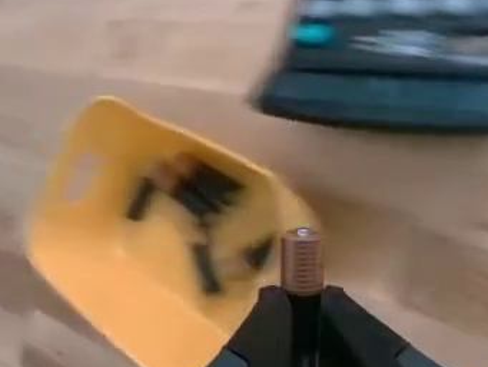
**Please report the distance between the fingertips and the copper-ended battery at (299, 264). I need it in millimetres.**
15 mm

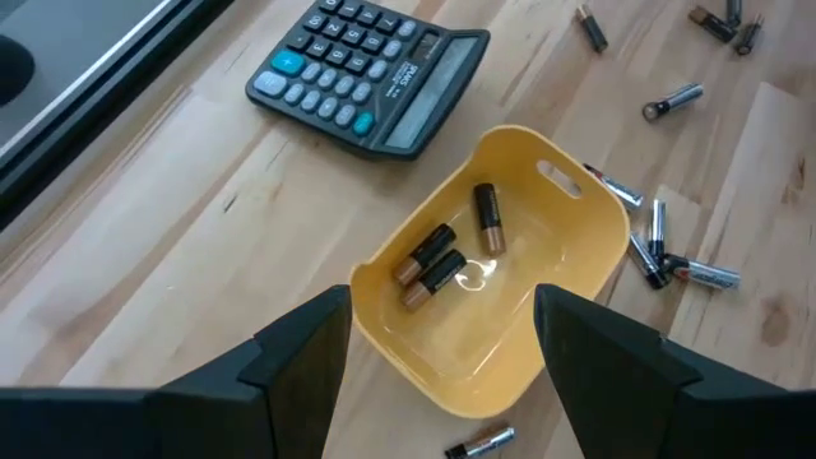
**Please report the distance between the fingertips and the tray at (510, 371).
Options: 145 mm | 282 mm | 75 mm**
145 mm

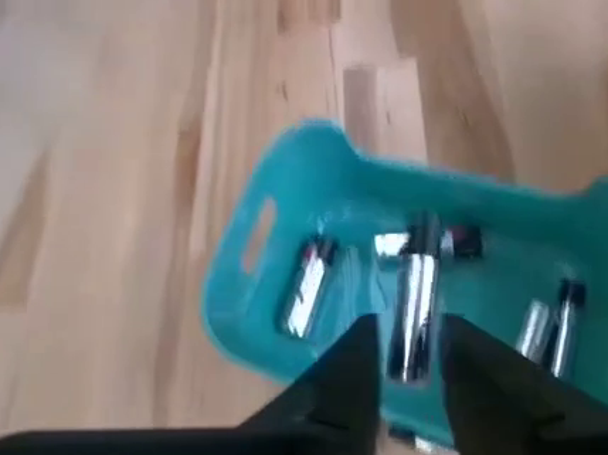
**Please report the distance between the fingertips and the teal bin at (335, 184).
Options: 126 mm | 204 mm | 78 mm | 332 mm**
126 mm

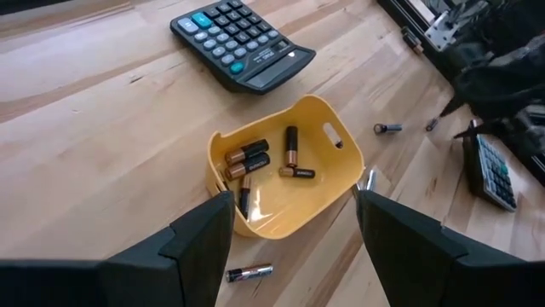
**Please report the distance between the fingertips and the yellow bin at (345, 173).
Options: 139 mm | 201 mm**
201 mm

